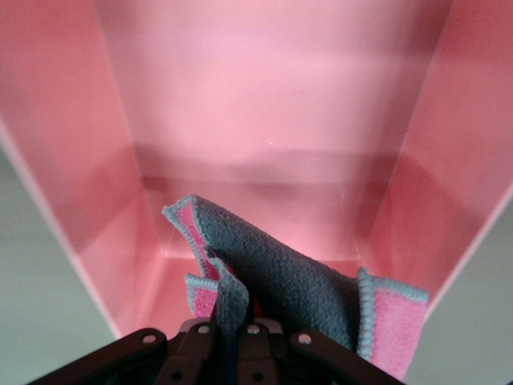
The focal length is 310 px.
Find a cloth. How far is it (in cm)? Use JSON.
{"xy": [369, 313], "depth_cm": 12.4}
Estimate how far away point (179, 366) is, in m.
0.090
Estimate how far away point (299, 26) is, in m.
0.199
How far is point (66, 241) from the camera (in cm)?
18.3
